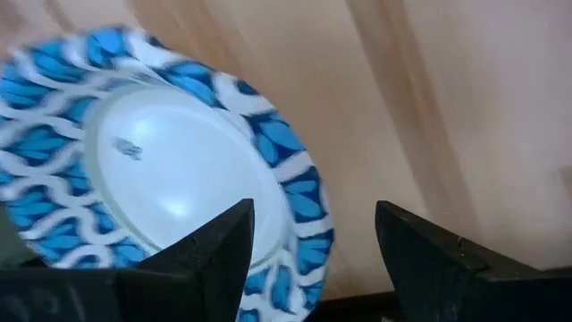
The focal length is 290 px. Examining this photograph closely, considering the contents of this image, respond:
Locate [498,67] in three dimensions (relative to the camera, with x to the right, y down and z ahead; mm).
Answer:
(63, -29, 88)

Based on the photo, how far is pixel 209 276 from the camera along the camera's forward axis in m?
0.062

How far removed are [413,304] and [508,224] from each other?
6.0cm

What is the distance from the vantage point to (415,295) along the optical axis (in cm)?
7.9

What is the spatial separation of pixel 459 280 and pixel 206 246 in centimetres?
5.7

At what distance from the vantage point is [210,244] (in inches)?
2.75

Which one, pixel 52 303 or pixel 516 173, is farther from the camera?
pixel 516 173

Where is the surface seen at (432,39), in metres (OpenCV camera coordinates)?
(0.044, -0.038, 0.089)

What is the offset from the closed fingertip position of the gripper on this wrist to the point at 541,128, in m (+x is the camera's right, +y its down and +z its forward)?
(0.070, -0.030, -0.016)

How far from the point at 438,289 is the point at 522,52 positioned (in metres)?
0.073

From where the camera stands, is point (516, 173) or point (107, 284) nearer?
point (107, 284)

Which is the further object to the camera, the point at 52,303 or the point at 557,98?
the point at 557,98

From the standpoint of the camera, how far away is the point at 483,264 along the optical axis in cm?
6.1

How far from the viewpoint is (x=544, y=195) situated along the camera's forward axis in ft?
0.336

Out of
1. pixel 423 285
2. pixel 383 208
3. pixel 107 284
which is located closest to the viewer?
pixel 107 284

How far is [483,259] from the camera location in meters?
0.063

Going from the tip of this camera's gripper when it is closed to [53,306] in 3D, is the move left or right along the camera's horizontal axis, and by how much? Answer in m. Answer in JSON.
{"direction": "left", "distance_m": 0.039}

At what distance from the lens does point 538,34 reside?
82 millimetres

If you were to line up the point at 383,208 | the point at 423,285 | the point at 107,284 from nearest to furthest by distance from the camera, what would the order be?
the point at 107,284 → the point at 423,285 → the point at 383,208

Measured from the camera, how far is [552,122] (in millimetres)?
91

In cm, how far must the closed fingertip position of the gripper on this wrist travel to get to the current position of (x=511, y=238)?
7.6

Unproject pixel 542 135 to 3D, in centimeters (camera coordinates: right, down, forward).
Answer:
(8.1, -0.9, 9.4)

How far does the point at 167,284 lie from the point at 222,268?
2.5 cm

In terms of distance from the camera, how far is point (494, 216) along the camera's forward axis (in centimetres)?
11.0

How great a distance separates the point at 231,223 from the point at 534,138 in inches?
3.97

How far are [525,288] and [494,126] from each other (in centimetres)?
6.6
